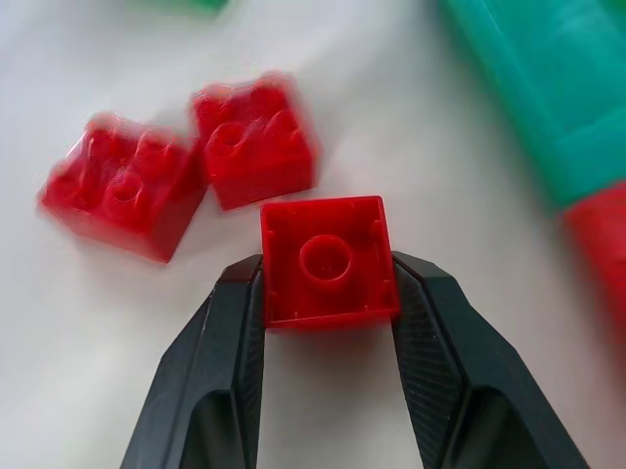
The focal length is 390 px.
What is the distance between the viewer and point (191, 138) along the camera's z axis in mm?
135

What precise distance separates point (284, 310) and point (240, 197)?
4.3cm

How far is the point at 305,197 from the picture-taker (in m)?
0.12

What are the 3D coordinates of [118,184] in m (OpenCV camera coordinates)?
(-0.050, -0.013, 0.101)

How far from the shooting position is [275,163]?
0.11 metres

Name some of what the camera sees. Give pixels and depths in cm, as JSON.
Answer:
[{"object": "red block", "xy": [327, 259], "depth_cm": 9.3}]

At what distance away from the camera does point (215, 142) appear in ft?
0.35

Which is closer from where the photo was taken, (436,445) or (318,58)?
(436,445)

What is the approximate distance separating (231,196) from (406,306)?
61 millimetres

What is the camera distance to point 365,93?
0.455 ft

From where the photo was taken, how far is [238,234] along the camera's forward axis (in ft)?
0.39

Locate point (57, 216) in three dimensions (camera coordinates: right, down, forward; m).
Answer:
(-0.070, -0.005, 0.108)

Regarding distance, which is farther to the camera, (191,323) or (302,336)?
(302,336)

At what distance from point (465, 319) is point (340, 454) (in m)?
0.04

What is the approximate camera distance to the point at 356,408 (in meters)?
0.09

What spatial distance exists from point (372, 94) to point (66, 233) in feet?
0.37

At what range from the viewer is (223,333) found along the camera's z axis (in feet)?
0.22

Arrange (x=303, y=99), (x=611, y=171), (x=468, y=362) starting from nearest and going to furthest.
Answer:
(x=468, y=362) → (x=611, y=171) → (x=303, y=99)
